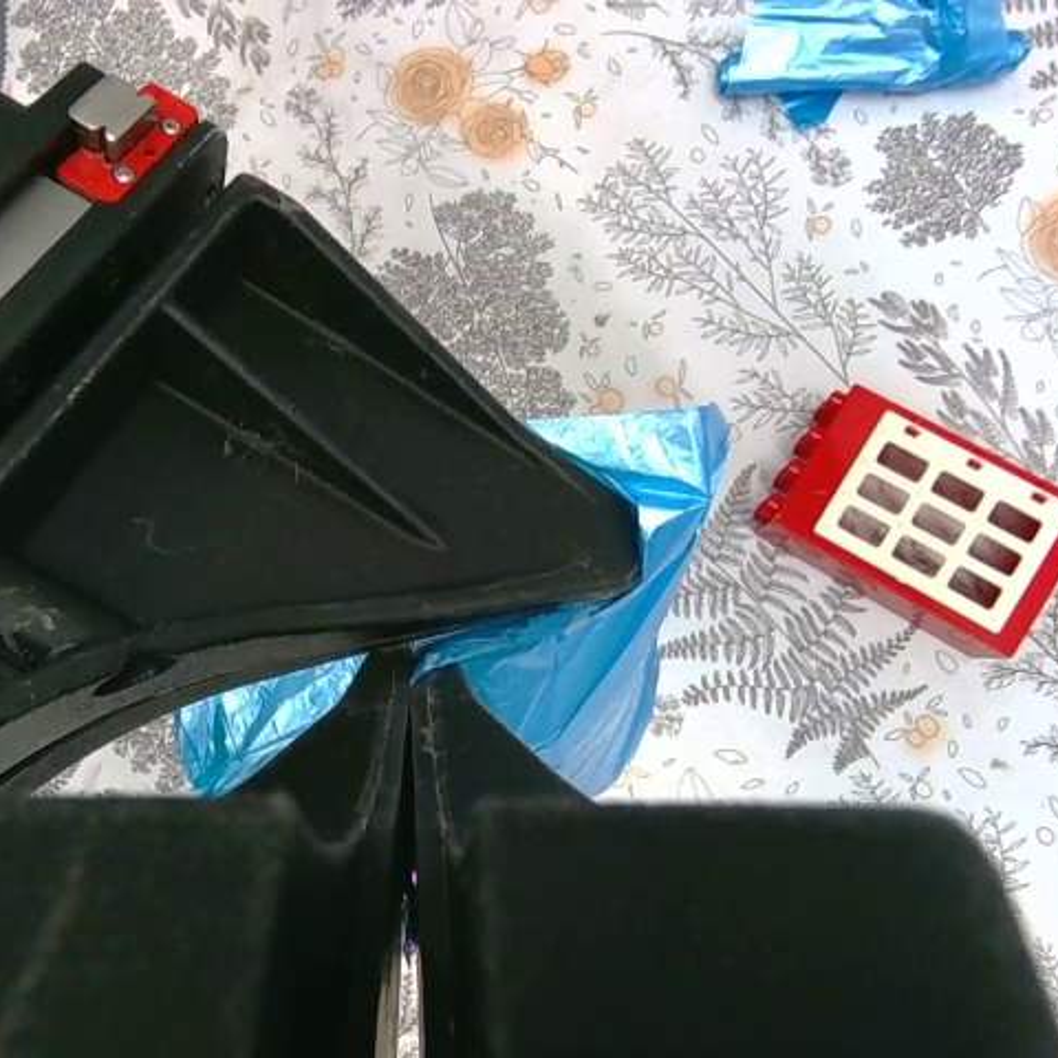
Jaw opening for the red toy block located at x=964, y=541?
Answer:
about 6.6 cm
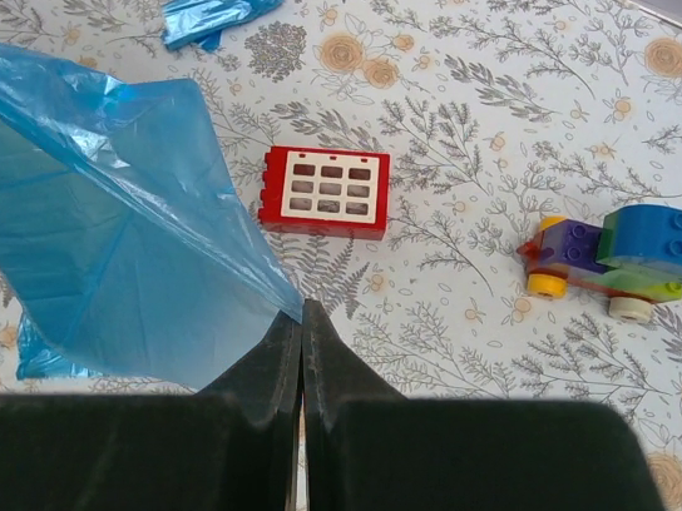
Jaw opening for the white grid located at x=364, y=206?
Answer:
about 7.1 cm
